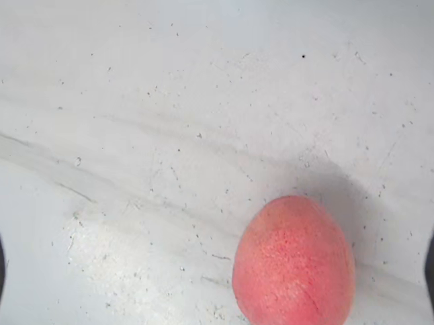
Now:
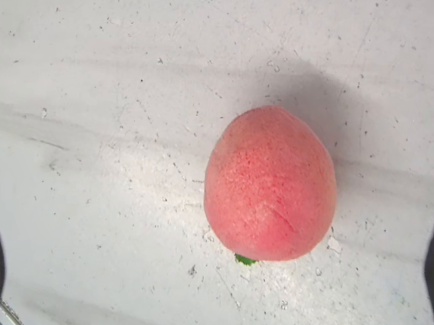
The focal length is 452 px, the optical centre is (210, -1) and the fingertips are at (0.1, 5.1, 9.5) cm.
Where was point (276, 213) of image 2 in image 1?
[306, 293]
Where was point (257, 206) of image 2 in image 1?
[290, 283]
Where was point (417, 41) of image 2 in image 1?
out of view
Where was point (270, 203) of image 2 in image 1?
[302, 282]
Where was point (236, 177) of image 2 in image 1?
[273, 253]
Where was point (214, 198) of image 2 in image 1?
[248, 269]
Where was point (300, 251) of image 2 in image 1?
out of view
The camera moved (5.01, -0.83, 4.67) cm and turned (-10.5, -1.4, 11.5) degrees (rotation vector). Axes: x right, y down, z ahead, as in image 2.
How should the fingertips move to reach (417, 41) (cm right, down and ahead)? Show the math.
Match in image 1: out of view, so can't triangulate
Depth ≈ 26.5 cm
Right of the camera ≈ 12.2 cm
Down from the camera ≈ 2.3 cm
Offset = (right, down, depth) - fingertips = (12.2, 2.3, 26.5) - (0.1, 5.1, 9.5) = (12.1, -2.8, 17.0) cm
Between the fingers? no
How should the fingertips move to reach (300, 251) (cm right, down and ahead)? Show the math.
Match in image 1: out of view, so can't triangulate
Depth ≈ 22.6 cm
Right of the camera ≈ 4.5 cm
Down from the camera ≈ 11.8 cm
Offset = (right, down, depth) - fingertips = (4.5, 11.8, 22.6) - (0.1, 5.1, 9.5) = (4.4, 6.7, 13.1) cm
Between the fingers? no
